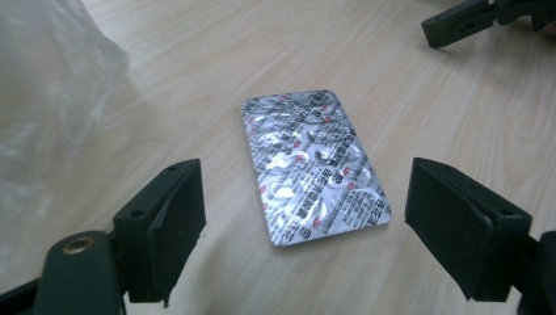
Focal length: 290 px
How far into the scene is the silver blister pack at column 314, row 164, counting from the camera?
14.0 cm, roughly.
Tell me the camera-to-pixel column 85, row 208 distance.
Pixel column 85, row 208 sits about 12.8 cm away.
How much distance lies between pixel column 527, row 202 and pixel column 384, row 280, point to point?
I get 9.4 cm.
